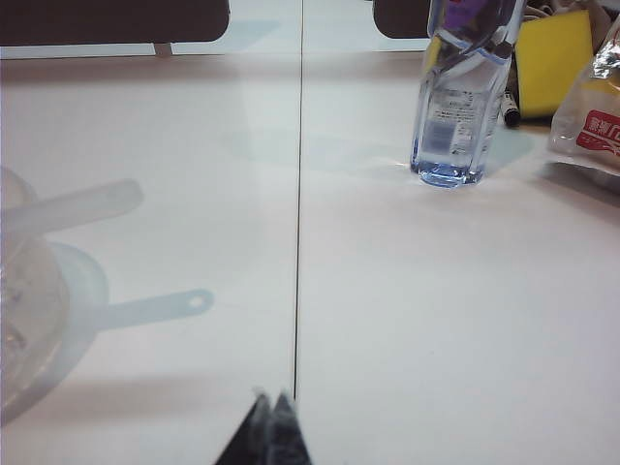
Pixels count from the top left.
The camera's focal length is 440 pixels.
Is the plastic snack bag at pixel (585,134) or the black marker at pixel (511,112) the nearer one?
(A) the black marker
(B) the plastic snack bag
(B) the plastic snack bag
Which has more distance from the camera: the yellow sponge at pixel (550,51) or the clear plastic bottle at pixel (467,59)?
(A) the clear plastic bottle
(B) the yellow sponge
(B) the yellow sponge
